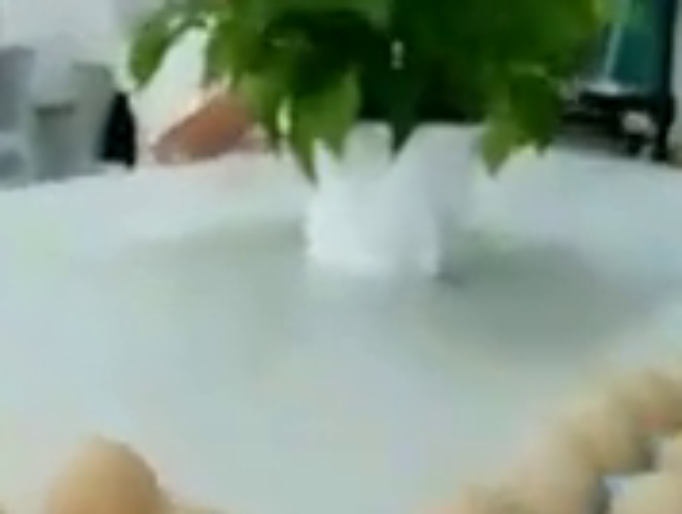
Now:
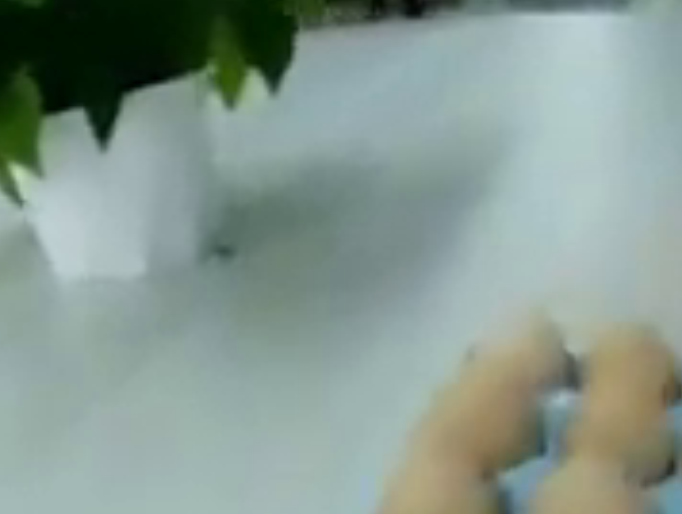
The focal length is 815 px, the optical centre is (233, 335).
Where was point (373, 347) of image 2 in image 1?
[559, 370]
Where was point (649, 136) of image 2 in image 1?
out of view
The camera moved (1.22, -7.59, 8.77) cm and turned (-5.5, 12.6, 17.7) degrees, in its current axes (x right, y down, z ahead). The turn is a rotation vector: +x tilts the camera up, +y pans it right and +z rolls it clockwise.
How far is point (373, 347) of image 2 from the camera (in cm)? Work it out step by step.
Same point in image 1: (559, 370)
Lens distortion: too large to triangulate
Depth by eye ≈ 41.5 cm
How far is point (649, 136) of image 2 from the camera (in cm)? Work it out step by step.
Same point in image 1: out of view, so can't triangulate
Depth by eye ≈ 64.2 cm
